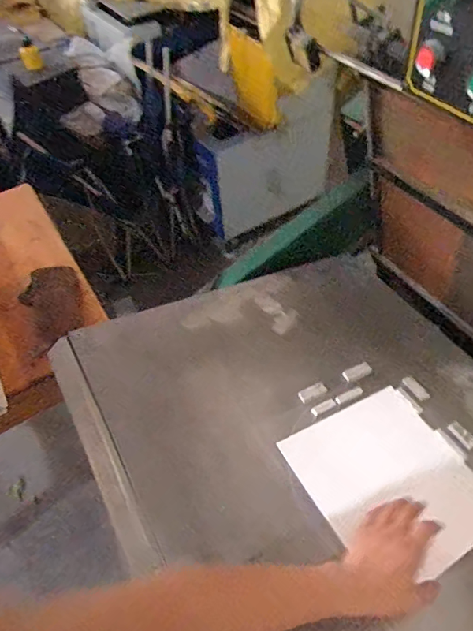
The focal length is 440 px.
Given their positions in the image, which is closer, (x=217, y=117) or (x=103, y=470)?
(x=103, y=470)

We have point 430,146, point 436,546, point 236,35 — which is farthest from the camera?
point 236,35

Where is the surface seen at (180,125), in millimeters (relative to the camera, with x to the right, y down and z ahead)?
(-223, -749, 1752)

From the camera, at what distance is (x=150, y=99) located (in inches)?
71.66

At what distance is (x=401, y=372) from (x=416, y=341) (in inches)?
4.17

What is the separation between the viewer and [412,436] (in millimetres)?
741

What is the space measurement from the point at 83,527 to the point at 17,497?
0.26 meters

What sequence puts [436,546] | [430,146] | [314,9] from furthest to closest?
1. [430,146]
2. [314,9]
3. [436,546]

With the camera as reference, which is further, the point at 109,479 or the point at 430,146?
the point at 430,146

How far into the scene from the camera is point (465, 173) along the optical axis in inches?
31.23

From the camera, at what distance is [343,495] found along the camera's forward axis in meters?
0.67

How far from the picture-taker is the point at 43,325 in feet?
3.74

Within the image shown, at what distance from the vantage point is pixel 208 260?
2247 millimetres

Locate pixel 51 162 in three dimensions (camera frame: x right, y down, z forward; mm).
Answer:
(-759, -626, 1822)

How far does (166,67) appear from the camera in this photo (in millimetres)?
1644

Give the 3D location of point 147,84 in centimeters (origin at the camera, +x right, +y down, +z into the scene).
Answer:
(-36.5, -94.0, 181.0)

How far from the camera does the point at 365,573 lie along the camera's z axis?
0.51m

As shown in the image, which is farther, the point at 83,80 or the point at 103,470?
the point at 83,80

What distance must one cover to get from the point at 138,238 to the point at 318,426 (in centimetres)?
153.6

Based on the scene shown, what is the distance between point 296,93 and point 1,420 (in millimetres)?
1538

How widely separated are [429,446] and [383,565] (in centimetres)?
27.4

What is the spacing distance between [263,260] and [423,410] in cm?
48.3

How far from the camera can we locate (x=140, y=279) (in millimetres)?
2214
